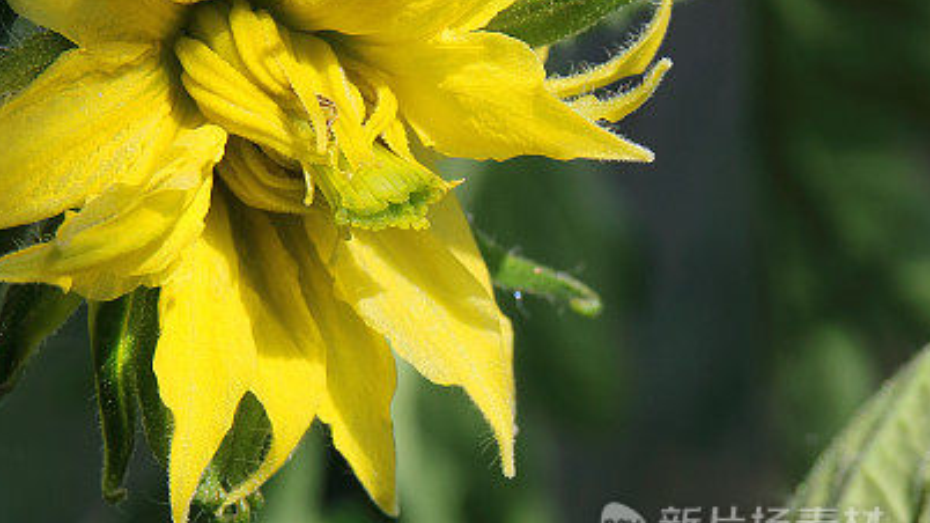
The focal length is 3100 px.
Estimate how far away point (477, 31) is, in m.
0.131
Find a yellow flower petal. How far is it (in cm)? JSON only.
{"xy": [38, 151], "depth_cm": 12.5}
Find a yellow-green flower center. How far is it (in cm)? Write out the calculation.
Pixel: (301, 121)
Edges: (188, 26), (424, 223)
Apparent span = √((424 − 188)² + (223 − 26)²) = 307 px
True span ≈ 1.3 cm
Depth = focal length × true span ÷ apparent span = 3100 × 1.3 ÷ 307 = 13.1 cm
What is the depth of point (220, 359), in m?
0.129
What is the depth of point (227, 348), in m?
0.129
